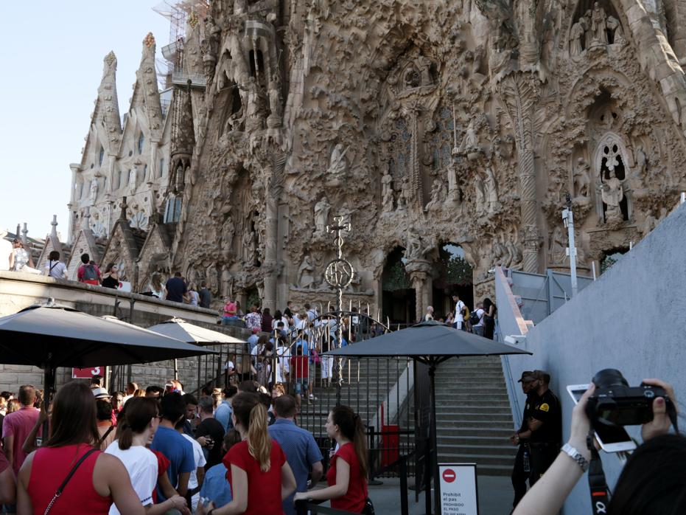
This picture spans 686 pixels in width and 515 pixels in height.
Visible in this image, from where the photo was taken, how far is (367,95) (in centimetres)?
2954

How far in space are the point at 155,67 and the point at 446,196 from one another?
3268 centimetres

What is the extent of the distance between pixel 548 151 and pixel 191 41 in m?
30.7

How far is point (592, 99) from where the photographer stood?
23.3 meters

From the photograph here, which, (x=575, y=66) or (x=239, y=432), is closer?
(x=239, y=432)

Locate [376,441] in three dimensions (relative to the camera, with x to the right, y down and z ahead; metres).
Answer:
(0.51, 2.77, 11.38)

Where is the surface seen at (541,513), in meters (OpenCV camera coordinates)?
(0.48, 0.62, 1.84)

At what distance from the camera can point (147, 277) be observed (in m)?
33.0

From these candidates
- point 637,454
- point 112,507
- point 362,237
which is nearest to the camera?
point 637,454

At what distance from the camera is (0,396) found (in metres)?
9.40

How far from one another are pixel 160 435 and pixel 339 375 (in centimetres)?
677

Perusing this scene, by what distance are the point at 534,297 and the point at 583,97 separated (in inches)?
325

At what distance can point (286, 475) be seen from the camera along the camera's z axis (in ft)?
15.8

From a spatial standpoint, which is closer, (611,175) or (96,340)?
(96,340)

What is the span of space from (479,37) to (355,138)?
20.3 feet

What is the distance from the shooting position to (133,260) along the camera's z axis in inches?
1398

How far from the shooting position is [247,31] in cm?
3024

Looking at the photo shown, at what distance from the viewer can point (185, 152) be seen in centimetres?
3427

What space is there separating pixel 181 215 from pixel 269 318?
42.5 ft

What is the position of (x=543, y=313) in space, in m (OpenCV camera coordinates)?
(4.77, 1.33, 18.11)

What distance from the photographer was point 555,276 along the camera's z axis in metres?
18.5

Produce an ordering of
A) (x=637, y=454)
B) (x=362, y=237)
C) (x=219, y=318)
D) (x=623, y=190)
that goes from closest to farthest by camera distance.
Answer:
(x=637, y=454), (x=219, y=318), (x=623, y=190), (x=362, y=237)

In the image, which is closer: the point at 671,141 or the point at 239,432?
the point at 239,432
